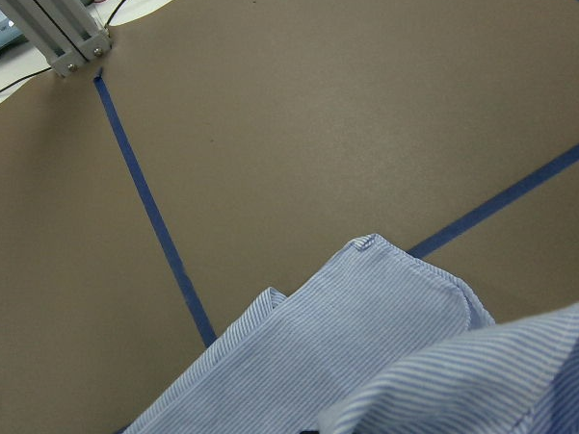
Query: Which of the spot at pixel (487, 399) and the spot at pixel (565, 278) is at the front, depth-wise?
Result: the spot at pixel (487, 399)
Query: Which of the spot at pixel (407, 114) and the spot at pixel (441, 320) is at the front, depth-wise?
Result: the spot at pixel (441, 320)
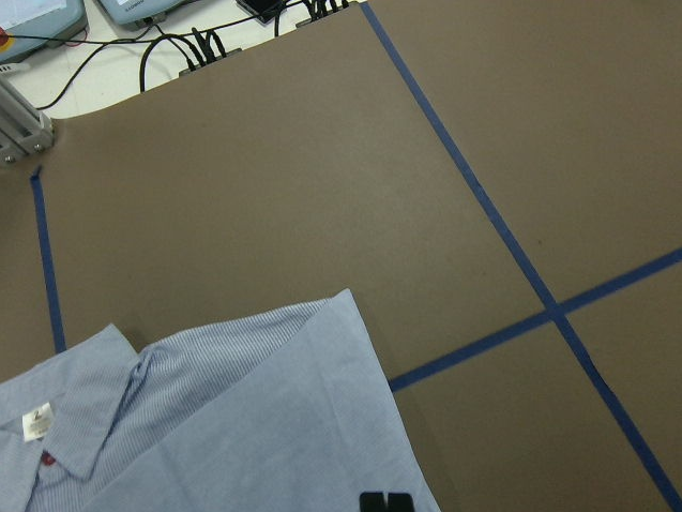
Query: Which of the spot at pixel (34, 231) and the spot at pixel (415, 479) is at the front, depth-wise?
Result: the spot at pixel (415, 479)
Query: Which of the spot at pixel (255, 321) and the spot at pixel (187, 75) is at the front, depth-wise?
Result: the spot at pixel (255, 321)
